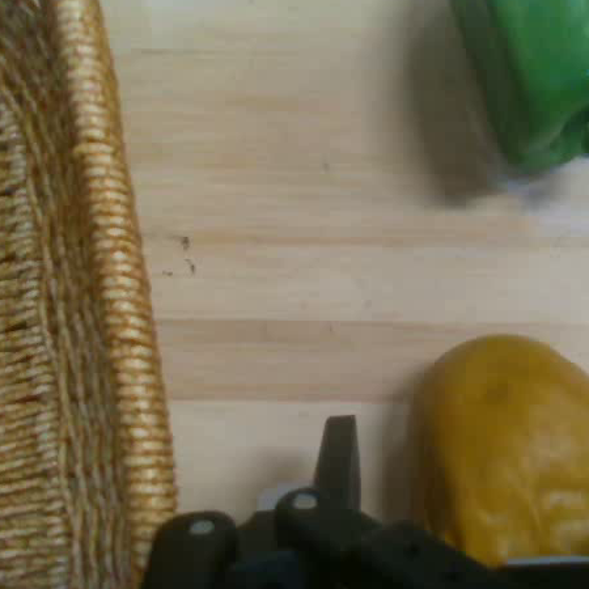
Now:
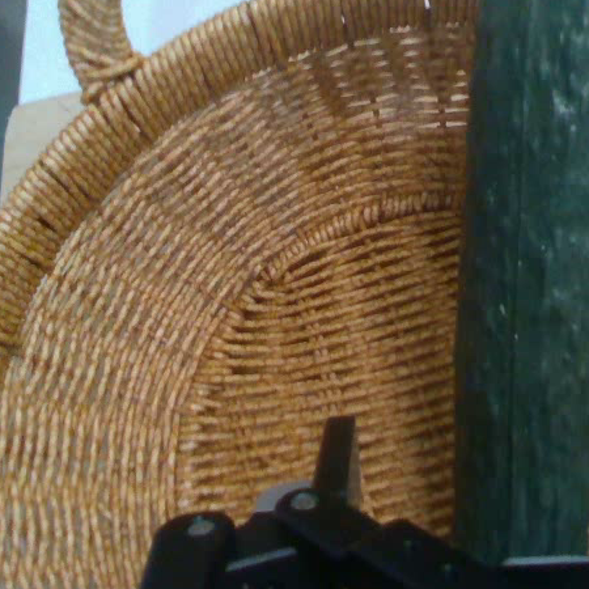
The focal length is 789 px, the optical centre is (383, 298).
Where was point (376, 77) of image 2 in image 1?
out of view
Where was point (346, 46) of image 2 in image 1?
out of view
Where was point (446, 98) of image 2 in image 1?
out of view
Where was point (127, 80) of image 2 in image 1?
out of view
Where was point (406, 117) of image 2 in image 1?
out of view
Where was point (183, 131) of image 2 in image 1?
out of view
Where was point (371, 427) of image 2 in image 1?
out of view
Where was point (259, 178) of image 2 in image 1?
out of view
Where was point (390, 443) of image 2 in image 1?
out of view
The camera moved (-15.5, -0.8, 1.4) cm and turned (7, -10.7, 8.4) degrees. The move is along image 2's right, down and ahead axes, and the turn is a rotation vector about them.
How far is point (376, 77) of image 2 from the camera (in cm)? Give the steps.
Same point in image 1: out of view, so can't triangulate
Depth by eye ≈ 25.3 cm
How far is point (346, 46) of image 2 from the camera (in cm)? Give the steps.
Same point in image 1: out of view, so can't triangulate
Depth by eye ≈ 24.4 cm
